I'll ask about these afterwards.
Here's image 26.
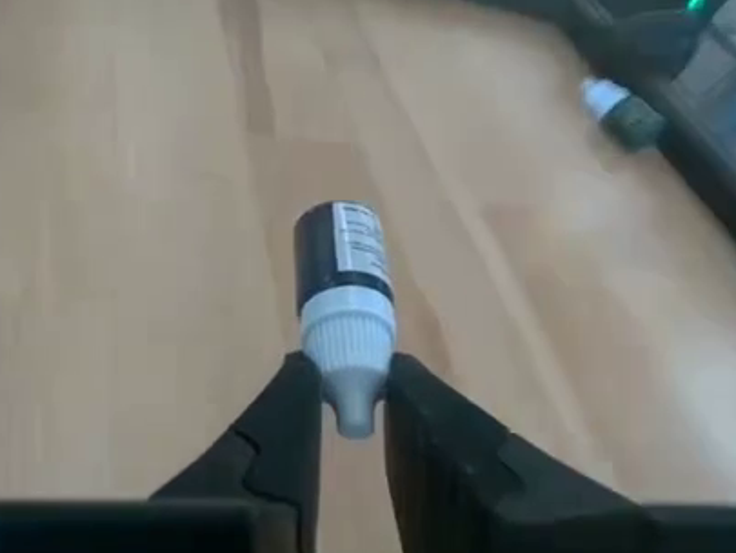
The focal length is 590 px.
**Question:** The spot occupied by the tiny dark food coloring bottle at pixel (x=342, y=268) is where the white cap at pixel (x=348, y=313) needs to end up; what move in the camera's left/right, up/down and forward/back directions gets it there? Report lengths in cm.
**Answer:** 0.0 centimetres left / 0.8 centimetres up / 0.7 centimetres forward.

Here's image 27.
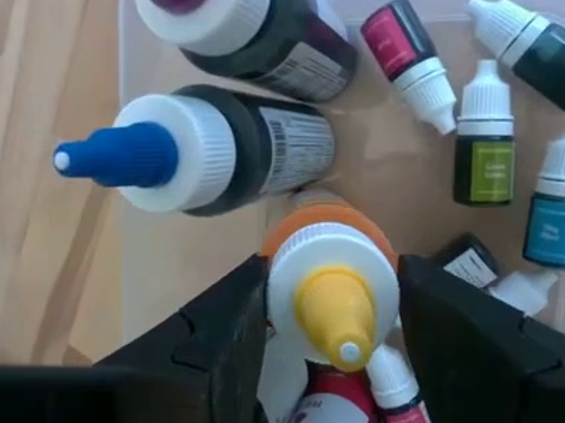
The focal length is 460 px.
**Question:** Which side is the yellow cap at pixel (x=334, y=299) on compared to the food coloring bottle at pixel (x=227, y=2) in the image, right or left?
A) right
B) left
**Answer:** A)

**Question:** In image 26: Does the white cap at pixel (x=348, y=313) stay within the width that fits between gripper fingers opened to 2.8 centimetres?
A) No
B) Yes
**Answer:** B)

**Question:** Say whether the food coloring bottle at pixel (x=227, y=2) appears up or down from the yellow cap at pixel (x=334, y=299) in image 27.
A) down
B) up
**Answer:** B)

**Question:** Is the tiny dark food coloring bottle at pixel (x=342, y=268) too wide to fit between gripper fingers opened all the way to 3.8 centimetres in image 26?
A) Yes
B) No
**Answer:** B)

